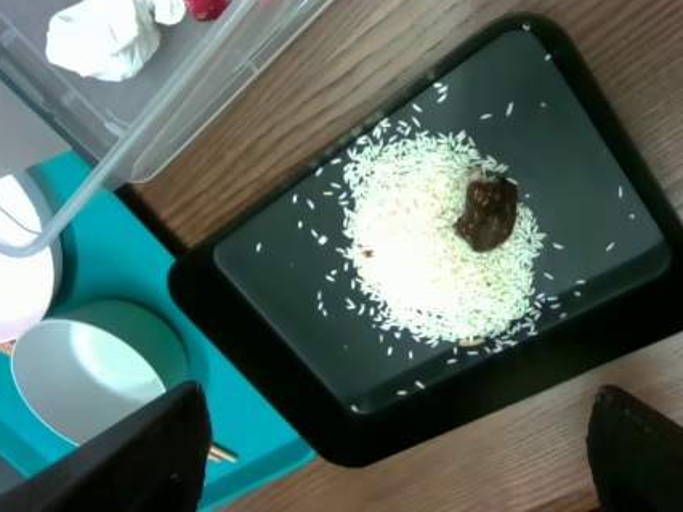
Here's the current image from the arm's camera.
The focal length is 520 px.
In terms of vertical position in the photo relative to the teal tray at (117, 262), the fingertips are further down.
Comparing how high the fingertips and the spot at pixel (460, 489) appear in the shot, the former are higher.
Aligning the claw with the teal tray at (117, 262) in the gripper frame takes 200 millimeters left and 108 millimeters down.
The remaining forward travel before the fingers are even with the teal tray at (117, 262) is 249 millimeters.
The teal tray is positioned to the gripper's left.
